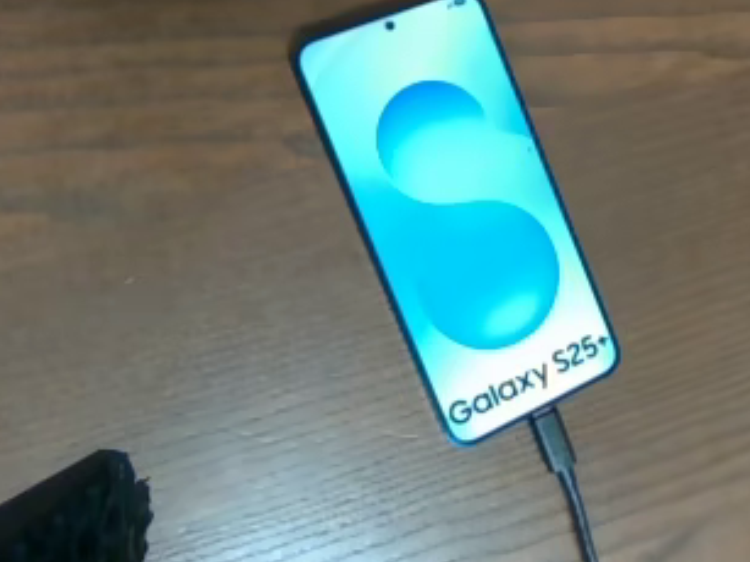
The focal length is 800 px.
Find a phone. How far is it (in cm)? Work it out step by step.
Pixel: (404, 67)
Endpoints: (378, 8), (538, 409)
Apparent size = √((538 − 378)² + (409 − 8)²) = 432 px
Physical size ≈ 16.1 cm
Depth = focal length × physical size ÷ apparent size = 800 × 16.1 ÷ 432 = 29.8 cm
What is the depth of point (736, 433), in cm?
33.4
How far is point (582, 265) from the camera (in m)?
0.306
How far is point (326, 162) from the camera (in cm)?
28.5
